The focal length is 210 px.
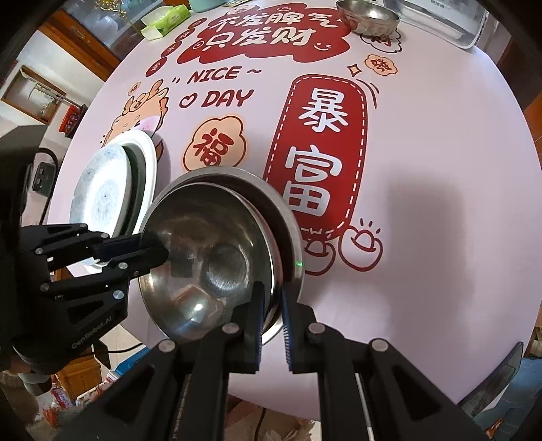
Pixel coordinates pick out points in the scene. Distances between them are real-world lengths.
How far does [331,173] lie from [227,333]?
16.7 centimetres

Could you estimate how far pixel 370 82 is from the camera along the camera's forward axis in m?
0.191

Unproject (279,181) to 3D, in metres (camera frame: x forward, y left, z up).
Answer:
(0.196, -0.007, 0.050)

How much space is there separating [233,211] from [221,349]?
0.091m

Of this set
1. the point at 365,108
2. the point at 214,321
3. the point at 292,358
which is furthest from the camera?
the point at 365,108

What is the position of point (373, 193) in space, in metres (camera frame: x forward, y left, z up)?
(0.177, -0.096, 0.038)

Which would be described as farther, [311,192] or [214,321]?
[311,192]

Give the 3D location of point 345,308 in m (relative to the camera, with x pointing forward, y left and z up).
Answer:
(0.170, -0.066, -0.067)

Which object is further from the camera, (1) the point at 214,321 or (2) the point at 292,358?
(1) the point at 214,321

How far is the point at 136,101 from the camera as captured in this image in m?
0.274

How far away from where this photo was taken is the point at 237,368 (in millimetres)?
64

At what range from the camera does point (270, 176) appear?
19.9cm

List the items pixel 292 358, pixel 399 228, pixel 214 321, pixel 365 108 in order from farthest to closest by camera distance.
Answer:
pixel 365 108, pixel 399 228, pixel 214 321, pixel 292 358

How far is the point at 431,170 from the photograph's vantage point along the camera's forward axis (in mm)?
166

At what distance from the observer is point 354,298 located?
0.556 ft

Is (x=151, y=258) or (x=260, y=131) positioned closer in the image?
(x=151, y=258)

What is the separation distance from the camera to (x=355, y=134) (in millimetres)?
187

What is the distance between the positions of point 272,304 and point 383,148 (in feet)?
0.606

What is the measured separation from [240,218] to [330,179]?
0.101m

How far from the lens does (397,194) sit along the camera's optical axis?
0.565 ft

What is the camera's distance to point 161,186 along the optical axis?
22.5 cm

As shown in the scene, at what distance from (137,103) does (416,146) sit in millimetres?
448

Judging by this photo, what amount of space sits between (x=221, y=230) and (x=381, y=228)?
14.0 centimetres
